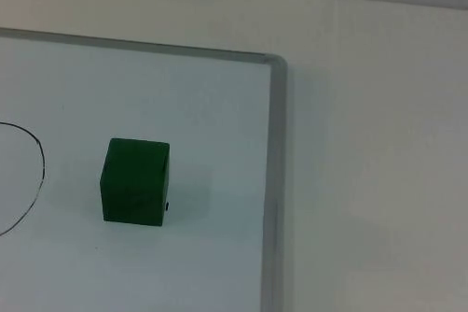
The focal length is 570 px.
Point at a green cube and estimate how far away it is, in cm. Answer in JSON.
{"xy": [133, 183], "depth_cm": 43.0}
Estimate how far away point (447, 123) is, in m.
0.555
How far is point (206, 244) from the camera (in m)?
0.455
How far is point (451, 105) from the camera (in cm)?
57.3
